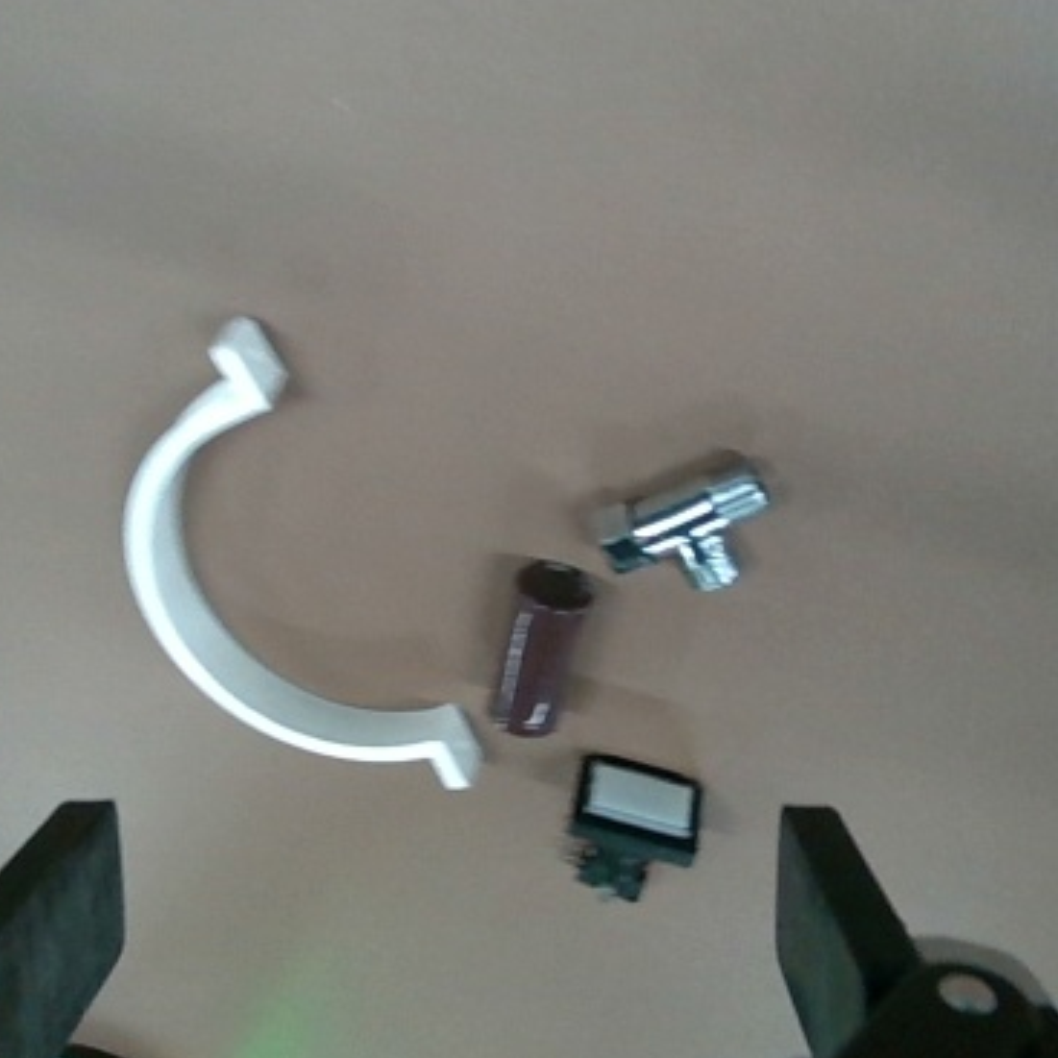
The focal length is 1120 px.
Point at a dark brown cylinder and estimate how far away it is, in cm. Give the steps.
Position in the image: (552, 589)
Opposite edges: (526, 736), (559, 563)
Span in the image = sqrt((559 - 526)^2 + (736 - 563)^2) = 176 px
Physical span: about 6.6 cm
Distance from the camera = focal length * physical span / span in the image = 1120 * 6.6 / 176 = 42.0 cm
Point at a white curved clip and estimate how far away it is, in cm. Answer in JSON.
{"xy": [289, 713], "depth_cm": 44.9}
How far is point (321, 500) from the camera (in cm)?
42.1
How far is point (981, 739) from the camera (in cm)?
41.7
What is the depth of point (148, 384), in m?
0.412
